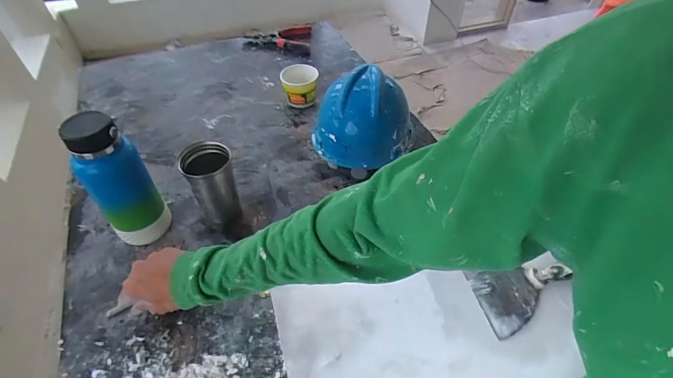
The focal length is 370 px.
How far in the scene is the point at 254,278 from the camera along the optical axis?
0.449 m

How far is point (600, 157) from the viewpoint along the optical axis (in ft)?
0.648

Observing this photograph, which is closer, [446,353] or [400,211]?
[400,211]

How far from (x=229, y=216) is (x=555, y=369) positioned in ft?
1.876

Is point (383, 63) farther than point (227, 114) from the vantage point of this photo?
Yes

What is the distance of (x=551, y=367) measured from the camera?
1.705ft

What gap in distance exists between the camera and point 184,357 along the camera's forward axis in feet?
1.759

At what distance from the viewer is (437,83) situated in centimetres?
236.7

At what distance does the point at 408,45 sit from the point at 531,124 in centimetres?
267.0

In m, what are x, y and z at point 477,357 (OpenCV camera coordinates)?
(0.201, 0.240, 0.529)

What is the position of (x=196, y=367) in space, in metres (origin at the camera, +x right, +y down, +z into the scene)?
(-0.197, 0.251, 0.522)

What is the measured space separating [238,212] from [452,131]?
499 mm

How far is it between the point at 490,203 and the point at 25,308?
1597 millimetres

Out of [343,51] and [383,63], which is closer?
[343,51]

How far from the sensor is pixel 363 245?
1.322ft

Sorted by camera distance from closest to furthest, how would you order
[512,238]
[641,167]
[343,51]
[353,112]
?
[641,167], [512,238], [353,112], [343,51]

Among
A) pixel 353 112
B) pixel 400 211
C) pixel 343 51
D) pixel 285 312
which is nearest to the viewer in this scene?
pixel 400 211

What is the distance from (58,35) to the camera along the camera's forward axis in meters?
2.148

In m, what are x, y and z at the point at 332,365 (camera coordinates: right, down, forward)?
(-0.005, 0.247, 0.520)

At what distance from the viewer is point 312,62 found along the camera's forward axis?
108.3cm

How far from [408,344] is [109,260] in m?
0.516

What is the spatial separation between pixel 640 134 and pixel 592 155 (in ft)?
0.081

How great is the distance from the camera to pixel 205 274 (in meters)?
0.450
